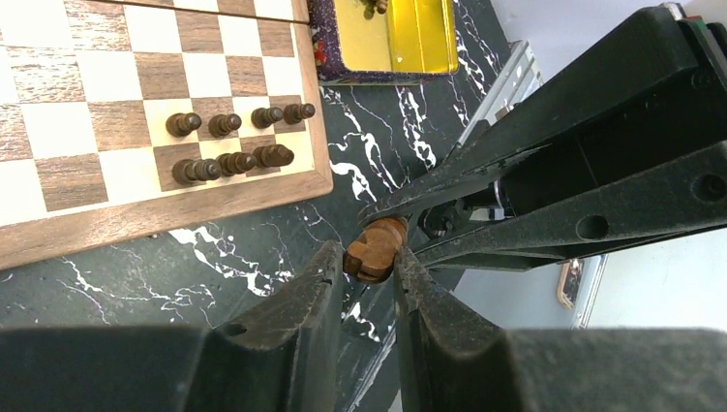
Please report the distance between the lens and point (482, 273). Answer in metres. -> The depth is 0.588 m.
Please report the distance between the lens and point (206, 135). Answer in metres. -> The depth is 0.294 m.
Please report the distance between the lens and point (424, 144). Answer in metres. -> The depth is 0.499 m.
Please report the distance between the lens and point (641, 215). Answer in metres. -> The depth is 0.125 m.
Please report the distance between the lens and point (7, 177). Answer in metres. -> The depth is 0.222 m.
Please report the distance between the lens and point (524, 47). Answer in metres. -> The depth is 0.664 m.
